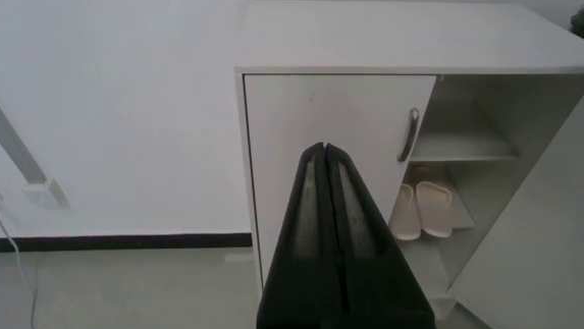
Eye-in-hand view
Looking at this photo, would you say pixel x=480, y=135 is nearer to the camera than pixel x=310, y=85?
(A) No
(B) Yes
(A) No

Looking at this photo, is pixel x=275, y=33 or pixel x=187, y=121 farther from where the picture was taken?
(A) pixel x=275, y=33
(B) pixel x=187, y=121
(B) pixel x=187, y=121

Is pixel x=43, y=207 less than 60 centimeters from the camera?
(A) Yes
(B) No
(B) No

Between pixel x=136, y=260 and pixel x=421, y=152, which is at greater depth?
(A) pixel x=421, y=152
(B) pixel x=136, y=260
(B) pixel x=136, y=260

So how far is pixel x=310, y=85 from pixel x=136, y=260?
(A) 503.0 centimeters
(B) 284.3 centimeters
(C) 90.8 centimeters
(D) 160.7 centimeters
(C) 90.8 centimeters

